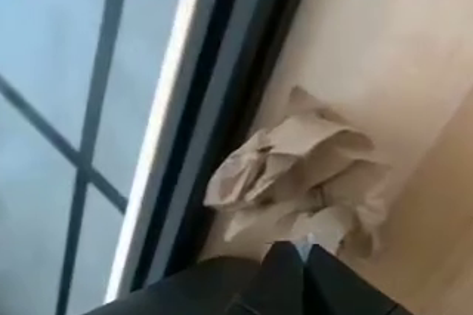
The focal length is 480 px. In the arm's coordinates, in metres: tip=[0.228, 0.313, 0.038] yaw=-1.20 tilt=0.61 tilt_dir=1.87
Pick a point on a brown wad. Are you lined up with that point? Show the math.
Brown wad: at (296, 179)
Going straight down, the gripper lands at: (360, 227)
Offset right in the image ≈ -0.016 m
Offset up in the image ≈ 0.014 m
Image right, in the arm's axes = (cos(yaw), sin(yaw)) = (cos(-1.20), sin(-1.20)) = (0.362, -0.932)
Image up, in the arm's axes = (-sin(yaw), cos(yaw)) = (0.932, 0.362)
Move = offset right × image right + offset up × image up = -0.016 × (0.362, -0.932) + 0.014 × (0.932, 0.362) = (0.007, 0.020) m
Target = tip + move = (0.228, 0.313) + (0.007, 0.020) = (0.235, 0.333) m
Length of the move = √(0.007² + 0.020²) = 0.021 m
Lined up (within 0.02 m)? 0.021 ≥ 0.02, so no
